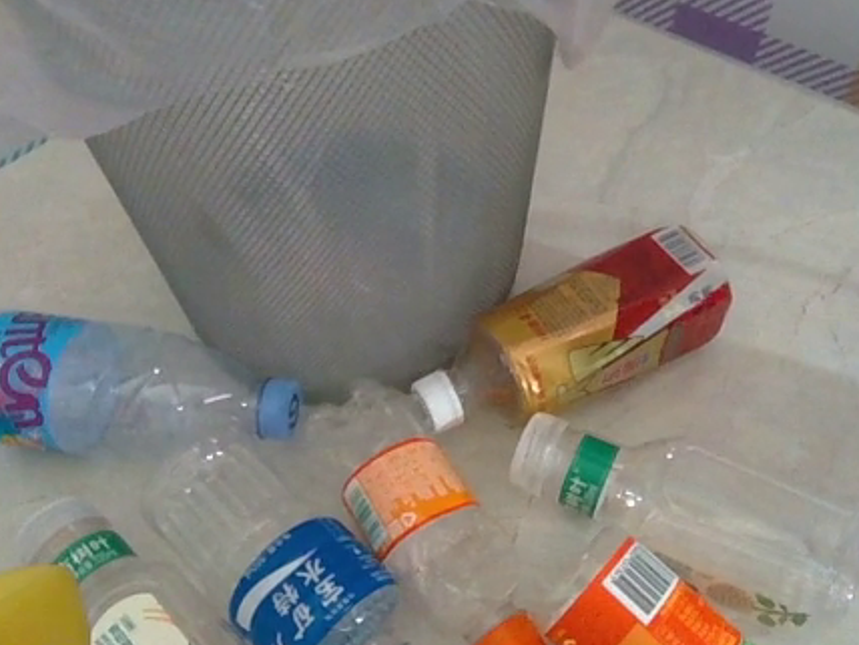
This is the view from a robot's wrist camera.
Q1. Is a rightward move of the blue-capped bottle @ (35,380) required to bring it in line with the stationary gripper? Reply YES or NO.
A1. YES.

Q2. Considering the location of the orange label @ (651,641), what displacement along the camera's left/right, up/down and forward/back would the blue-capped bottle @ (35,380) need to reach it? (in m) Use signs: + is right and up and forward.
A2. 0.288, -0.098, -0.073

